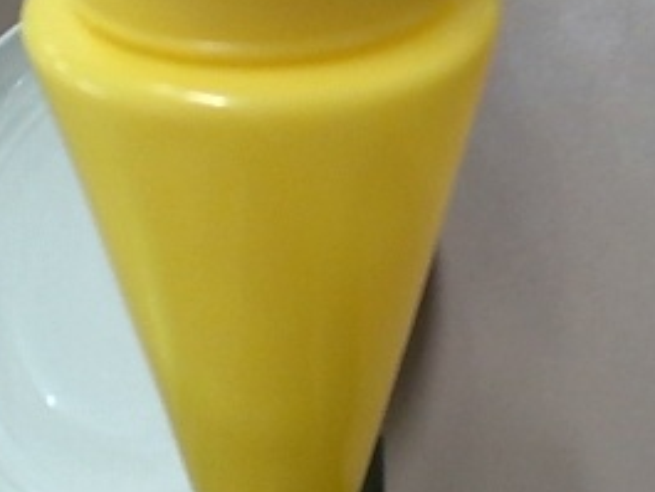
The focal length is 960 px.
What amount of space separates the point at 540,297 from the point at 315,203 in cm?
20.8

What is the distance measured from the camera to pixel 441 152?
0.094 metres

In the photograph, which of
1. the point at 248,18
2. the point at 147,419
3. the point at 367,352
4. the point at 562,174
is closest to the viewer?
the point at 248,18

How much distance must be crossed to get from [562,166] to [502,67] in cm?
4.0

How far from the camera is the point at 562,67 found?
0.977ft

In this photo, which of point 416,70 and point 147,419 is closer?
point 416,70

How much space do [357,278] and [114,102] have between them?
2.9 centimetres

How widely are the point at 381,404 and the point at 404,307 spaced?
1.5 cm

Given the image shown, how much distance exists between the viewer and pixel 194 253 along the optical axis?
8.9 cm

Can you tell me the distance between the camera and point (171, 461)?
30.5 cm

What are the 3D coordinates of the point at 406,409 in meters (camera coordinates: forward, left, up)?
(0.290, -0.024, -0.048)

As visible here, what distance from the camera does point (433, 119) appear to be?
0.089 m

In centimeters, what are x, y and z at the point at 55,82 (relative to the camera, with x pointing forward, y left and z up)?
(8.5, 2.4, 1.5)

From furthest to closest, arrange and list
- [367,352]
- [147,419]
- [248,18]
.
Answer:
[147,419]
[367,352]
[248,18]

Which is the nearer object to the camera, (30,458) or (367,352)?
(367,352)

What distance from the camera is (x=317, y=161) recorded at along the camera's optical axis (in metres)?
0.084

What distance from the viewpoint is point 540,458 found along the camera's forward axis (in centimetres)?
27.3

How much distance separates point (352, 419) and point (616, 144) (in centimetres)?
20.3

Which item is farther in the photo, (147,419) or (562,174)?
(147,419)

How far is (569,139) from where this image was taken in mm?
292

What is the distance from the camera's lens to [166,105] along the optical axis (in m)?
0.080

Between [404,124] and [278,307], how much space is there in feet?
0.072

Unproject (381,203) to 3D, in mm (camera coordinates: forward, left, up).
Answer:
(89, -5, 4)
